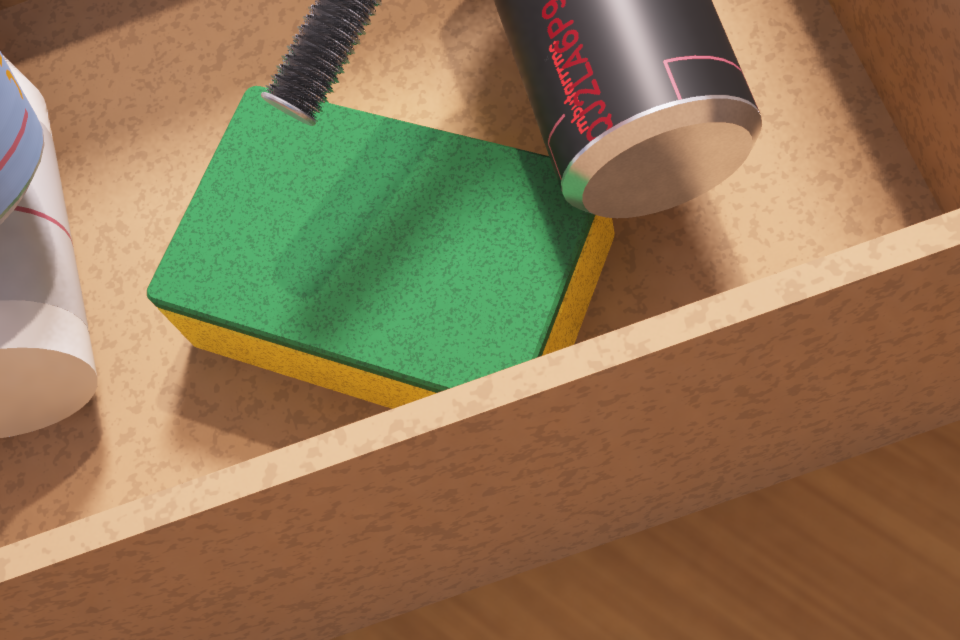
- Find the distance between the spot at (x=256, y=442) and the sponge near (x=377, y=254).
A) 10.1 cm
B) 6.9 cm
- B) 6.9 cm
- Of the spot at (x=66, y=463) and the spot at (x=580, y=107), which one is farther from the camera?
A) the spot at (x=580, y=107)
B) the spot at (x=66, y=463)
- B) the spot at (x=66, y=463)
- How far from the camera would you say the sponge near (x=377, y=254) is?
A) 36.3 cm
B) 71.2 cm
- A) 36.3 cm
